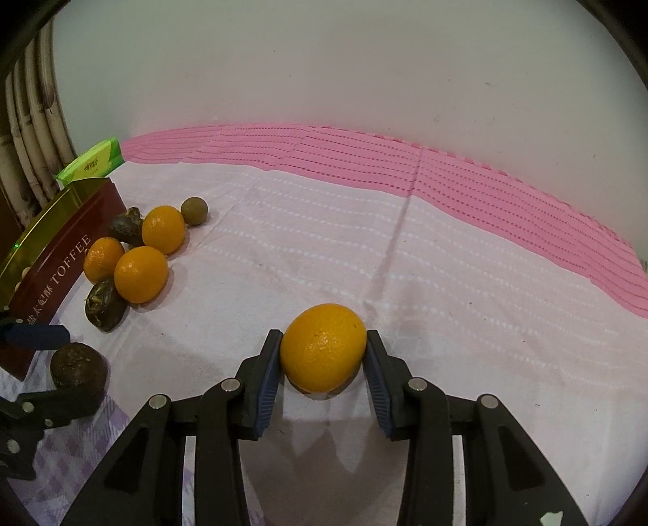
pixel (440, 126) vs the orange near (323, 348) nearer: The orange near (323, 348).
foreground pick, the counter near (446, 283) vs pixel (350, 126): The counter near (446, 283).
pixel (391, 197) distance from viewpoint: 210 millimeters.
